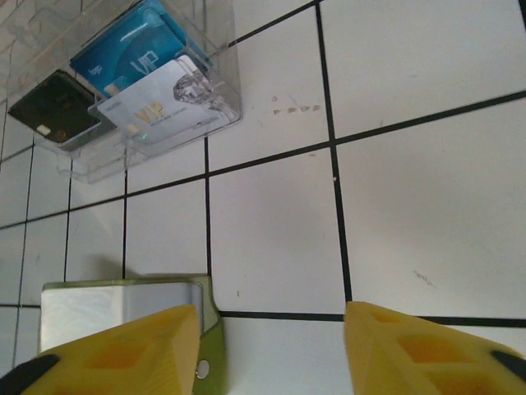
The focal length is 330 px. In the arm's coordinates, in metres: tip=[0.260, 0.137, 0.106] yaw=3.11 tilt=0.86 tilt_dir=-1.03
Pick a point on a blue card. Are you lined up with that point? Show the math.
Blue card: pixel (131, 49)
Going straight down, the gripper lands at: (366, 298)
Offset right in the image ≈ -0.112 m
Offset up in the image ≈ 0.154 m
Image right, in the arm's axes = (cos(yaw), sin(yaw)) = (cos(3.11), sin(3.11)) = (-1.000, 0.032)
Image up, in the arm's axes = (-sin(yaw), cos(yaw)) = (-0.032, -1.000)
Move = offset right × image right + offset up × image up = -0.112 × (-1.000, 0.032) + 0.154 × (-0.032, -1.000) = (0.107, -0.158) m
Goal = tip + move = (0.260, 0.137) + (0.107, -0.158) = (0.367, -0.021) m
Distance to move = √(0.107² + (-0.158)²) = 0.191 m
Lined up (within 0.02 m)? 0.191 ≥ 0.02, so no
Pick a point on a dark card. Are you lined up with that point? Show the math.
Dark card: pixel (49, 106)
Going straight down, the gripper lands at: (366, 298)
Offset right in the image ≈ -0.216 m
Offset up in the image ≈ 0.147 m
Image right, in the arm's axes = (cos(yaw), sin(yaw)) = (cos(3.11), sin(3.11)) = (-1.000, 0.032)
Image up, in the arm's axes = (-sin(yaw), cos(yaw)) = (-0.032, -1.000)
Move = offset right × image right + offset up × image up = -0.216 × (-1.000, 0.032) + 0.147 × (-0.032, -1.000) = (0.211, -0.154) m
Goal = tip + move = (0.260, 0.137) + (0.211, -0.154) = (0.471, -0.017) m
Distance to move = √(0.211² + (-0.154)²) = 0.261 m
Lined up (within 0.02 m)? 0.261 ≥ 0.02, so no
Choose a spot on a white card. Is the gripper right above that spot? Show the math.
White card: pixel (168, 102)
Going straight down, the gripper lands at: (366, 298)
Offset right in the image ≈ -0.111 m
Offset up in the image ≈ 0.131 m
Image right, in the arm's axes = (cos(yaw), sin(yaw)) = (cos(3.11), sin(3.11)) = (-1.000, 0.032)
Image up, in the arm's axes = (-sin(yaw), cos(yaw)) = (-0.032, -1.000)
Move = offset right × image right + offset up × image up = -0.111 × (-1.000, 0.032) + 0.131 × (-0.032, -1.000) = (0.107, -0.135) m
Goal = tip + move = (0.260, 0.137) + (0.107, -0.135) = (0.367, 0.002) m
Distance to move = √(0.107² + (-0.135)²) = 0.172 m
Lined up (within 0.02 m)? 0.172 ≥ 0.02, so no
